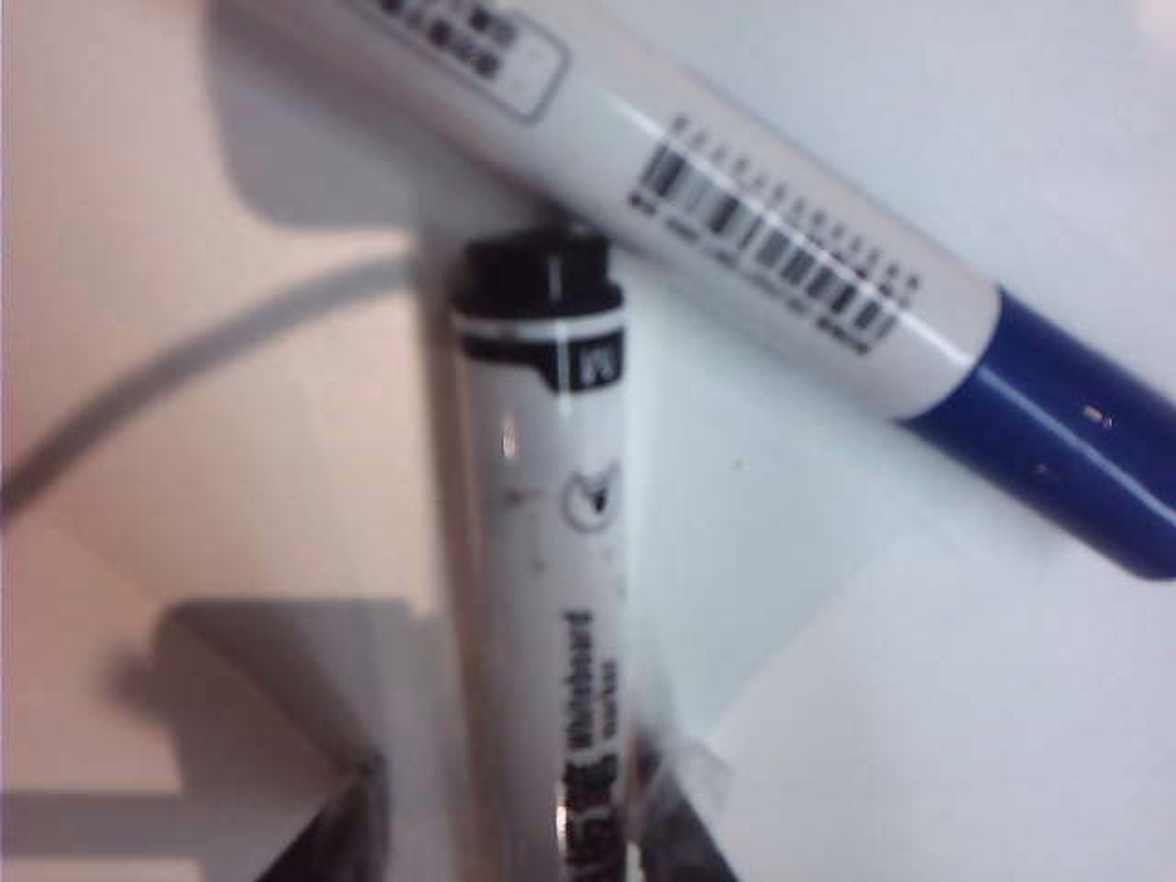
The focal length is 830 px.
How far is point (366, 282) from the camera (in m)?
0.082
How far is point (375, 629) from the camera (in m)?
0.093
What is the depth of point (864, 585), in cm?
9.4
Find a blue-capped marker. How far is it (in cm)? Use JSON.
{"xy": [544, 87], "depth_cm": 6.3}
